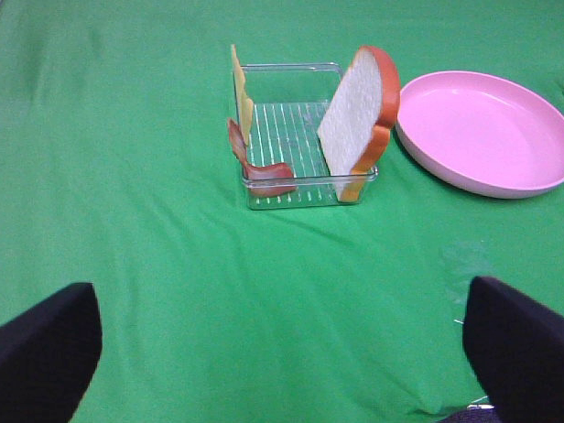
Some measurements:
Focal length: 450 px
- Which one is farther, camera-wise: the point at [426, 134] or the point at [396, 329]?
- the point at [426, 134]
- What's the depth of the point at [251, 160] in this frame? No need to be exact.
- approximately 50 cm
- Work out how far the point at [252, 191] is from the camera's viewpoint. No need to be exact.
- approximately 44 cm
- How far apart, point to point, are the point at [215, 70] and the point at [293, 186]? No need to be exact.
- approximately 26 cm
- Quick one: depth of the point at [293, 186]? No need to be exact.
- approximately 44 cm
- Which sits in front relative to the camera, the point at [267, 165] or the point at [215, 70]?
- the point at [267, 165]
